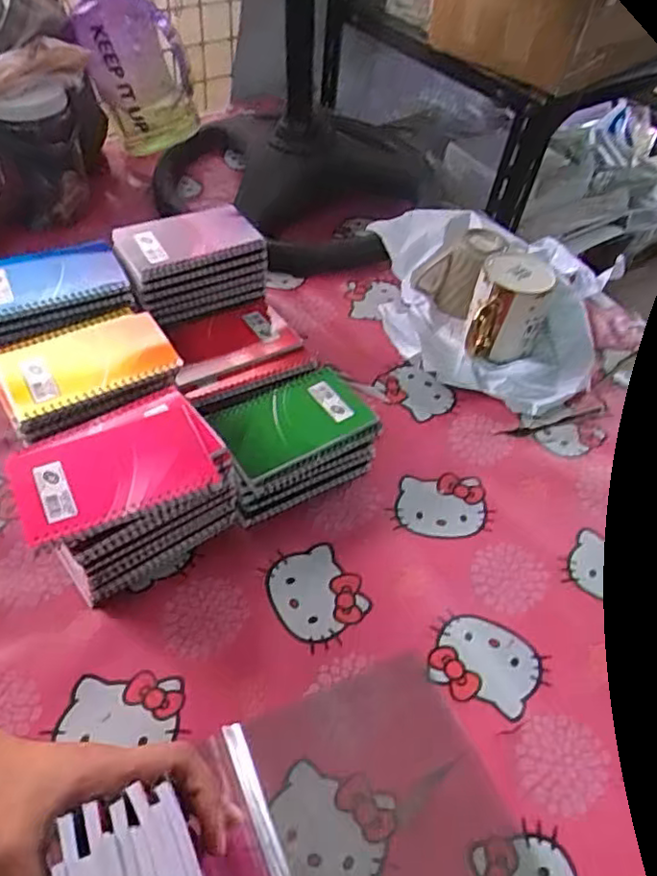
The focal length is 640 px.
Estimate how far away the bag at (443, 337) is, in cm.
73.8
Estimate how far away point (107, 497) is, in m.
0.455
